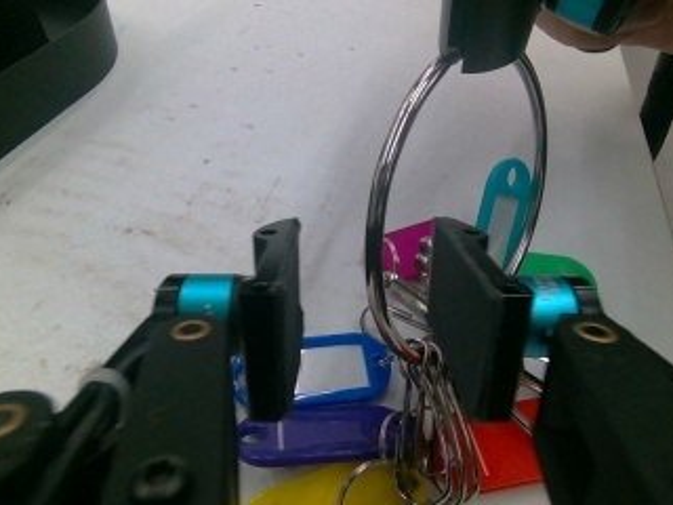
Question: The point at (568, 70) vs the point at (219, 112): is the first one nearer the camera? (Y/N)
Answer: N

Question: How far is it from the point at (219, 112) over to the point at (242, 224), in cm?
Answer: approx 7.8 centimetres

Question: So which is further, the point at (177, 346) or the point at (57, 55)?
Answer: The point at (57, 55) sits farther back.

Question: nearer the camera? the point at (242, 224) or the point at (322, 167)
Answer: It's the point at (242, 224).

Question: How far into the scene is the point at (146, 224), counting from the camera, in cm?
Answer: Close to 17.2 centimetres.

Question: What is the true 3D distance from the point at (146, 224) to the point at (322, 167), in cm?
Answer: Best guess: 7.8 centimetres.

